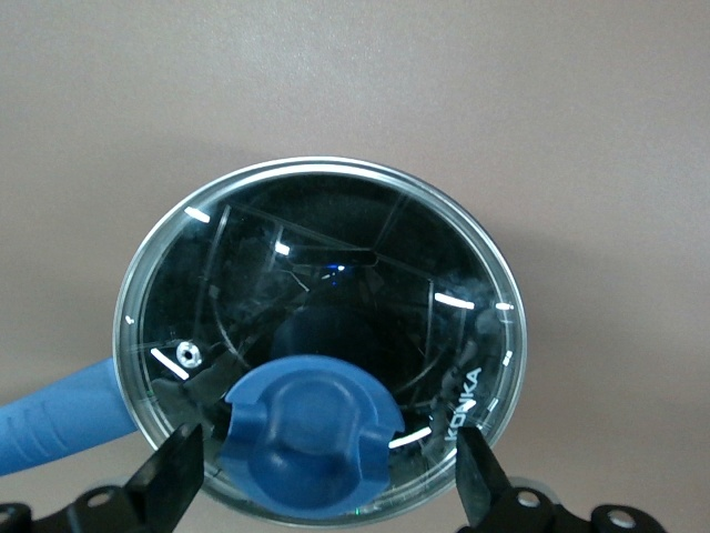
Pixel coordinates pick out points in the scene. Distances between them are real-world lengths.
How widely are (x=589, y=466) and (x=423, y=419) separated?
202 millimetres

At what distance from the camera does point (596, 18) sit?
0.224 meters

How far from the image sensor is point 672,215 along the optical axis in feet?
0.837

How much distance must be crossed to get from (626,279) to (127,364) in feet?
0.922

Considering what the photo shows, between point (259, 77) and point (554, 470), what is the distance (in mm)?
325

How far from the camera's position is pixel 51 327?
0.891 feet

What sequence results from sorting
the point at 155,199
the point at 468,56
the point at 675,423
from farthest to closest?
the point at 675,423, the point at 155,199, the point at 468,56

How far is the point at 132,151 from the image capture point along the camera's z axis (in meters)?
0.241

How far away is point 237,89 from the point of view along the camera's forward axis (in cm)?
23.3

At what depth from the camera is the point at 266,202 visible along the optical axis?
0.548ft

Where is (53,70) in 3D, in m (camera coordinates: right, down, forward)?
(-0.163, -0.108, 0.229)

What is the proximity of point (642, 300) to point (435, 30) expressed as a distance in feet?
0.679

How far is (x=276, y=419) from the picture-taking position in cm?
14.5

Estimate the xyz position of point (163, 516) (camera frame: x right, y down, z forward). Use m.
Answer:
(-0.055, 0.069, 0.120)

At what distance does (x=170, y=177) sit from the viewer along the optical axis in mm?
246

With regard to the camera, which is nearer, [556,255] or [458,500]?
[556,255]

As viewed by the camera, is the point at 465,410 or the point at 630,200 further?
the point at 630,200

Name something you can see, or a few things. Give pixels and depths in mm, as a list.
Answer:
- blue knob [311, 432]: 146 mm
- blue handle [57, 416]: 190 mm
